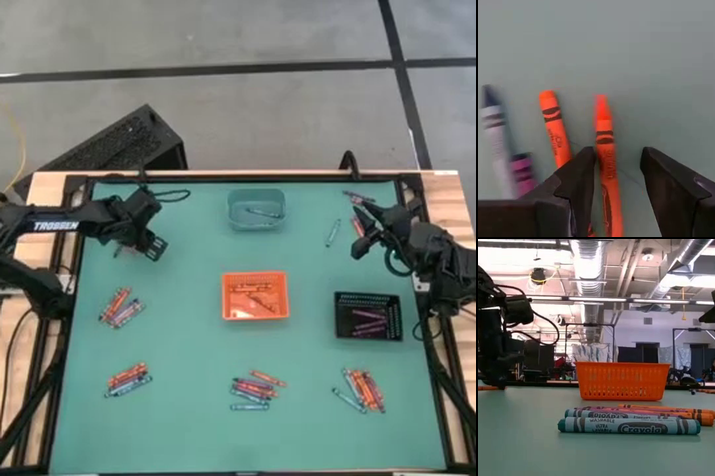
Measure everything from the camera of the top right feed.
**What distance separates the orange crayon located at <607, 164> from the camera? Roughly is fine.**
about 4 inches

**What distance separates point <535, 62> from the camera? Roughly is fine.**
about 5 inches

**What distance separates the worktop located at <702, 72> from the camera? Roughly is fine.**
about 5 inches

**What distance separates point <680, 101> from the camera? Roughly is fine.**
about 5 inches

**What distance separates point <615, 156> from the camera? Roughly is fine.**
about 5 inches

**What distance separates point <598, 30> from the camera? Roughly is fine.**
about 5 inches

